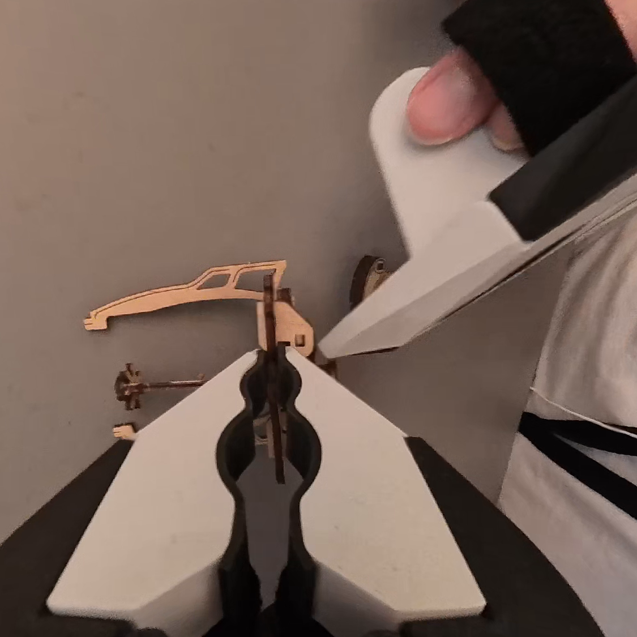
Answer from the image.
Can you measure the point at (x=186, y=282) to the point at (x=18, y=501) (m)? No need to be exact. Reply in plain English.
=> About 0.11 m, straight-line.
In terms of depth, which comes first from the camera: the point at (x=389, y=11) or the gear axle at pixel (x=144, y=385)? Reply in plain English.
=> The gear axle at pixel (x=144, y=385) is the nearer one.
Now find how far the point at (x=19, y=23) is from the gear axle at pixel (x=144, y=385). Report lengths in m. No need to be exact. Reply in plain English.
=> My estimate is 0.12 m.
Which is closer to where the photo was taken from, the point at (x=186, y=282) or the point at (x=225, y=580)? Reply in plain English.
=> Going with the point at (x=225, y=580).
